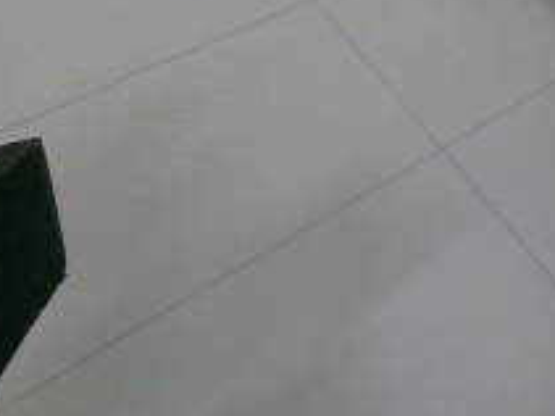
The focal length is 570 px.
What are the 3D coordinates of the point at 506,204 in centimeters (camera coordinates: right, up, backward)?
(9.0, 0.2, -22.0)

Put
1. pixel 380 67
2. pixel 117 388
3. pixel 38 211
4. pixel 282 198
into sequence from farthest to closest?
pixel 380 67 > pixel 282 198 > pixel 117 388 > pixel 38 211

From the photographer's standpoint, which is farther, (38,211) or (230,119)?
(230,119)

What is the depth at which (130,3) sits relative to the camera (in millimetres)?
253

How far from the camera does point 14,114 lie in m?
0.225

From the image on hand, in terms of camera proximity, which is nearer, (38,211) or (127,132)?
(38,211)

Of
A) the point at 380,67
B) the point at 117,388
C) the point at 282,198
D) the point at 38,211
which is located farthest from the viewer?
the point at 380,67

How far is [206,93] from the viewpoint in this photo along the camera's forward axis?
23.5cm

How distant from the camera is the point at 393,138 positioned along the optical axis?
230 mm

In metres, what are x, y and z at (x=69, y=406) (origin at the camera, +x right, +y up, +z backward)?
(-0.064, -0.061, -0.179)

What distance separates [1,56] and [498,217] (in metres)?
0.208

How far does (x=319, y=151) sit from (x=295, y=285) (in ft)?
0.185

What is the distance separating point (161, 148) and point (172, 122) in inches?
0.50

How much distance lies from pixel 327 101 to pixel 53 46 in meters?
0.115

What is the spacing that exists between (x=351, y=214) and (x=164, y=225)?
0.225 ft

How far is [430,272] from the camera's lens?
0.206 m

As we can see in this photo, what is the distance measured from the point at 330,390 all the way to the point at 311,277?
0.039 m

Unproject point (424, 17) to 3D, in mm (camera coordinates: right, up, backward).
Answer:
(68, 88, -260)

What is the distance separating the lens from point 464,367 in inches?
7.51

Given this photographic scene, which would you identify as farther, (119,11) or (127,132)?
(119,11)

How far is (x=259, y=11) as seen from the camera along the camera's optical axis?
0.256 meters

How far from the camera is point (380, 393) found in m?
0.186

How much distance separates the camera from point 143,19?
0.819ft
